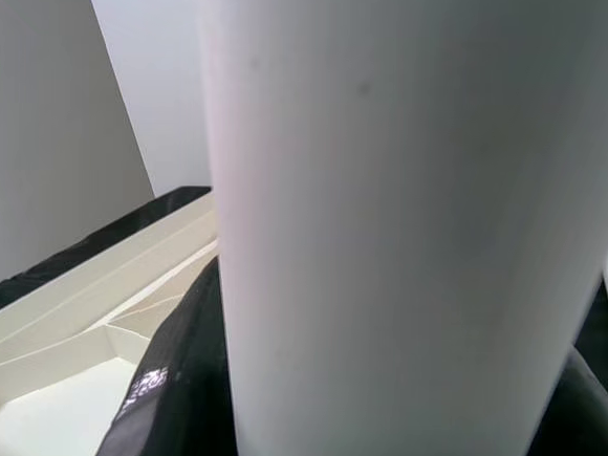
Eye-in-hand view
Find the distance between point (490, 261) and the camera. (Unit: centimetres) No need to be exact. Approximately 5 cm.
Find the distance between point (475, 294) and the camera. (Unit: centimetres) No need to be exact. Approximately 5 cm.
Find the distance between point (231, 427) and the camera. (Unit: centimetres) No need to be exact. Approximately 6 cm.
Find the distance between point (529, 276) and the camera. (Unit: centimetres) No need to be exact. Approximately 5 cm.
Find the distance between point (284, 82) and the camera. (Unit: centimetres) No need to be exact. Approximately 4 cm.
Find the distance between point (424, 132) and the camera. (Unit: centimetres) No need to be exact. Approximately 4 cm.
